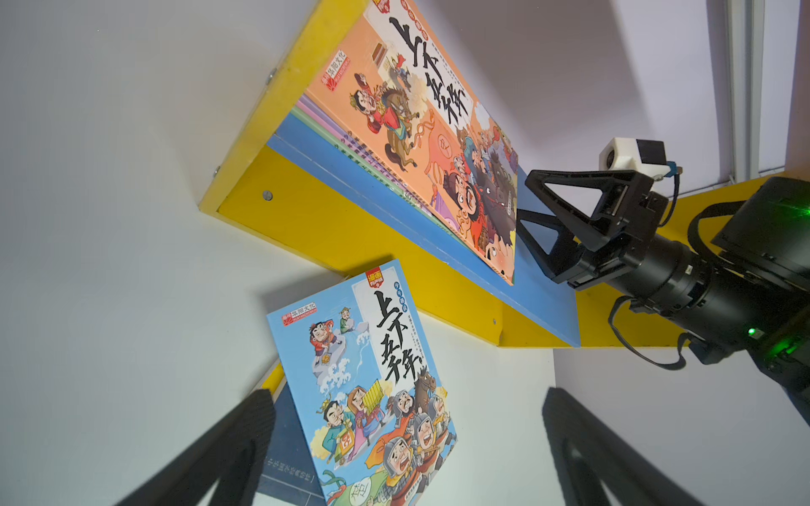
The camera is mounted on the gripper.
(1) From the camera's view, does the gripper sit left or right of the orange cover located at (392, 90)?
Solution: right
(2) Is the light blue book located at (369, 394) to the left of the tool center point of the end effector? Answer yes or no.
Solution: Yes.
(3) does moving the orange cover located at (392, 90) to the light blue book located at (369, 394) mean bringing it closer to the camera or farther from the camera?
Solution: farther
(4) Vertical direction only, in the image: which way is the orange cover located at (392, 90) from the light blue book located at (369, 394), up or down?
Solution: up
